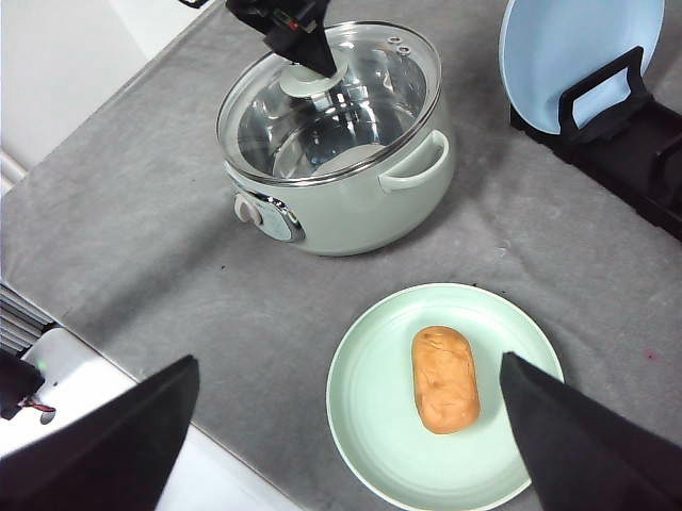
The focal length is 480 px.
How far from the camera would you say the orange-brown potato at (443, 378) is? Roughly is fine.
It's roughly 39 centimetres from the lens.
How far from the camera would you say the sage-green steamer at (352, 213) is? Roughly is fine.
It's roughly 46 centimetres from the lens.
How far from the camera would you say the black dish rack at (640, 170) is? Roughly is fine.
It's roughly 49 centimetres from the lens.
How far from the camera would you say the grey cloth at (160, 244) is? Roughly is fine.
It's roughly 63 centimetres from the lens.
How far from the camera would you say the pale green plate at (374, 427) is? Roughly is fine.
It's roughly 42 centimetres from the lens.
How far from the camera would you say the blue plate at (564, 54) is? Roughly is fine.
It's roughly 51 centimetres from the lens.
